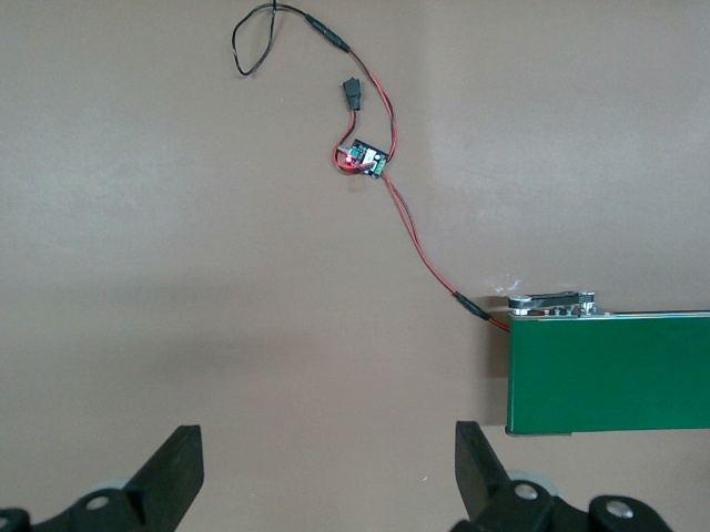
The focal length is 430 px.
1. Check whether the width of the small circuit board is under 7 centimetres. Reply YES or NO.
YES
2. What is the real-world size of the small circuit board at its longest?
5.0 centimetres
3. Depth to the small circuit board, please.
55.7 centimetres
